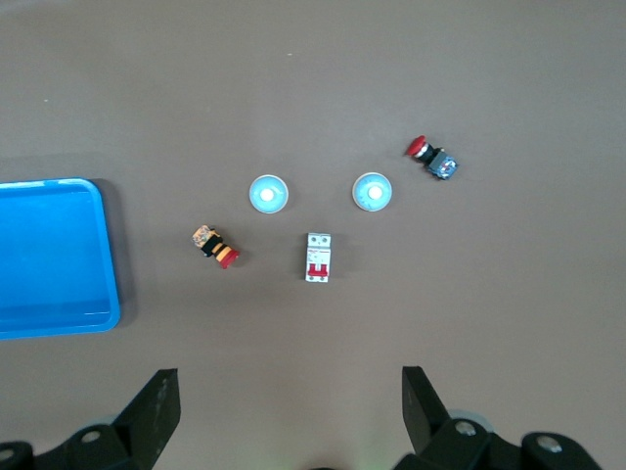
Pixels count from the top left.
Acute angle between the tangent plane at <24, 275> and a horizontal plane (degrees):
1
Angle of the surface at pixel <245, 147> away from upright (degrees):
90
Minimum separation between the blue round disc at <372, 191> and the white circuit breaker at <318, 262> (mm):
67
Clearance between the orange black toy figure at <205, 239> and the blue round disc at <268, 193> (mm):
76
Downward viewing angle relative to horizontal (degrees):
81
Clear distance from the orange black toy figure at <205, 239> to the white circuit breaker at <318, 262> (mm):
117
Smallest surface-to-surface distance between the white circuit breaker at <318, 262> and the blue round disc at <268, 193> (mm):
62
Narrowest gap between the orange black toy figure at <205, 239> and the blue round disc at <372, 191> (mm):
210
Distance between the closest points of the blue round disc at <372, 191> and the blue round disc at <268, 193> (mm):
104
